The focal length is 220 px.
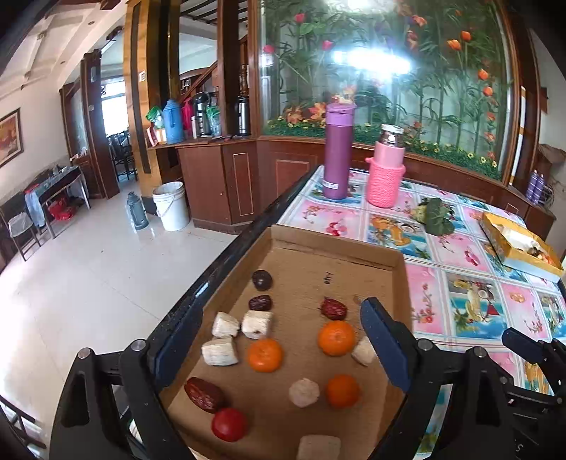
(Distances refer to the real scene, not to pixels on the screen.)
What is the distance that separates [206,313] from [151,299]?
4.058 feet

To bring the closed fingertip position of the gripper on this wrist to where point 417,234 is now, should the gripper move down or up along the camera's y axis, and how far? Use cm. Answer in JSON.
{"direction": "up", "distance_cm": 4.2}

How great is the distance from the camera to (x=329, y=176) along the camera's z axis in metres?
0.477

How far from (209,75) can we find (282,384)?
2.058 m

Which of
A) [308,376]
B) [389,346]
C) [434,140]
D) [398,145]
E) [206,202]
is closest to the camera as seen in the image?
[389,346]

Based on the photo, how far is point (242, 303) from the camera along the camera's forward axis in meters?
0.258

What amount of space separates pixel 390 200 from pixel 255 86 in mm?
1228

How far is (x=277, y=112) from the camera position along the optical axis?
128.3cm

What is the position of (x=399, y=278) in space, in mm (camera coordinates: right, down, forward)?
(157, 54, 258)

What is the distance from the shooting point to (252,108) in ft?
4.121

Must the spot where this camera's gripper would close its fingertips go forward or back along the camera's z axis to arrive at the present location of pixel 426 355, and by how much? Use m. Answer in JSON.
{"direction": "back", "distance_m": 0.072}

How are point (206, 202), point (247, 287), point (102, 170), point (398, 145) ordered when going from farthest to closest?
point (102, 170) → point (206, 202) → point (398, 145) → point (247, 287)

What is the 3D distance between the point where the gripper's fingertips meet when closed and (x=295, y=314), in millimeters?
124

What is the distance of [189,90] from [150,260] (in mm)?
1510

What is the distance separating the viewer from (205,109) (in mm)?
1418

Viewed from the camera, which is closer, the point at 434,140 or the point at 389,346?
the point at 389,346

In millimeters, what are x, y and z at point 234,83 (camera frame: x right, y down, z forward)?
(-346, -1118, 1255)

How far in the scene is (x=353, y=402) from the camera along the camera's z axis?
137 mm

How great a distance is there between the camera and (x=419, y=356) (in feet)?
0.197

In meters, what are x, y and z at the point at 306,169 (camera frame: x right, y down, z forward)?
(0.158, -0.447, 1.360)

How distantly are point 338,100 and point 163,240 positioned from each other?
5.551 feet

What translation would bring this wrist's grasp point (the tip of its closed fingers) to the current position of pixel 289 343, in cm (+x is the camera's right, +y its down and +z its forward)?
(0.8, 7.6, 7.8)

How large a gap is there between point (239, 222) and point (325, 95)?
1118 millimetres

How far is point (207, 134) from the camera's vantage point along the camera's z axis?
4.958 ft

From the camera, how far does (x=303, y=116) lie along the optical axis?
4.038 ft

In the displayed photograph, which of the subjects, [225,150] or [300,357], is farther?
[225,150]
